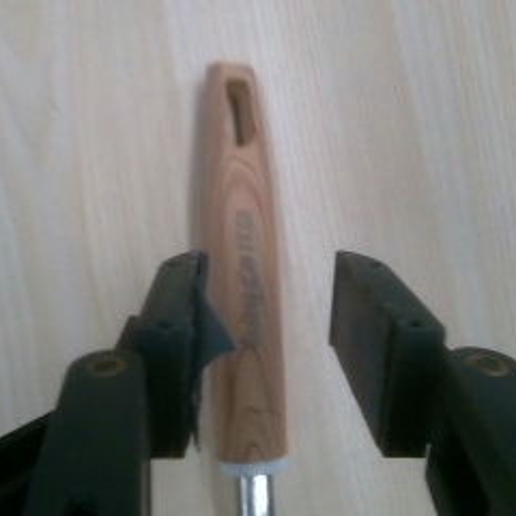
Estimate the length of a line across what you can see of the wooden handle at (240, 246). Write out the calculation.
Real size ≈ 12.2 cm
Edge pixels: (232, 64), (251, 464)
Size in the image = sqrt((251 - 232)^2 + (464 - 64)^2) = 400 px
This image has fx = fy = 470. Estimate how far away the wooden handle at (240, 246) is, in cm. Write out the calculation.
Depth = focal length * real size / size in the image = 470 * 12.2 / 400 = 14.3 cm
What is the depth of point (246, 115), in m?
0.149
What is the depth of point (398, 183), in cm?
16.0
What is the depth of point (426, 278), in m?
0.158
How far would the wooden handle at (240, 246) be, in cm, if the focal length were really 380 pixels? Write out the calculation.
Depth = focal length * real size / size in the image = 380 * 12.2 / 400 = 11.6 cm
